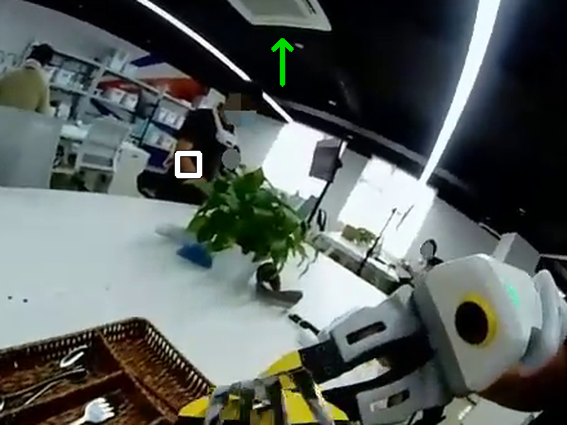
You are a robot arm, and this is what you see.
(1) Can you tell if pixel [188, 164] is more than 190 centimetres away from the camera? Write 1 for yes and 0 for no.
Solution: 0
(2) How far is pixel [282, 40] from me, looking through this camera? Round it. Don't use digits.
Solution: Three hundred seventeen centimetres
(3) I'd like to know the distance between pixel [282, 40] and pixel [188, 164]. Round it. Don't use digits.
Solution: Two hundred seventy-nine centimetres
